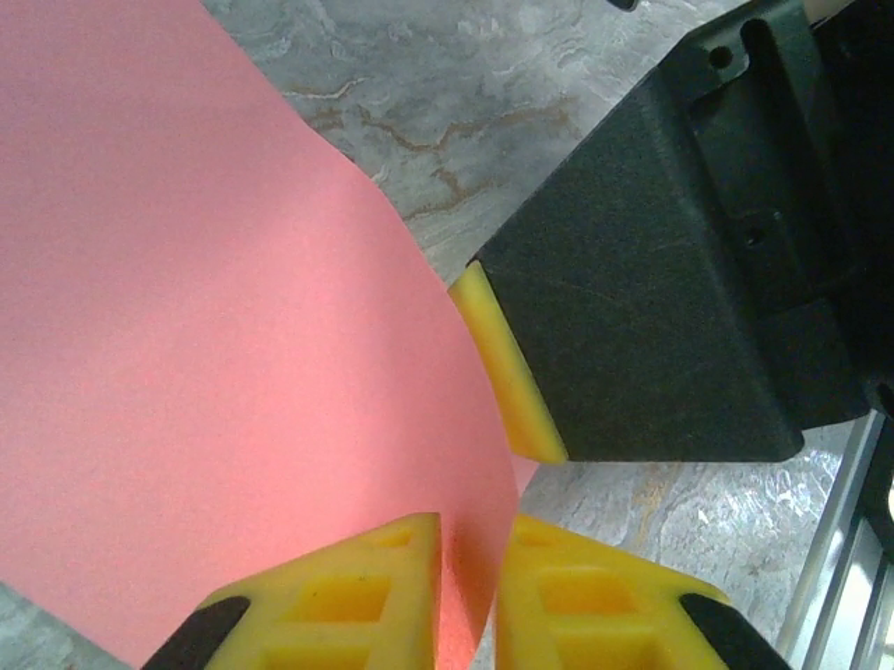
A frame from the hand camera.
[INFO] claw alignment to the paper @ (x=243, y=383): Left: 44 mm and up: 15 mm
[INFO] the paper ahead of fingertips along the gripper's axis: 27 mm
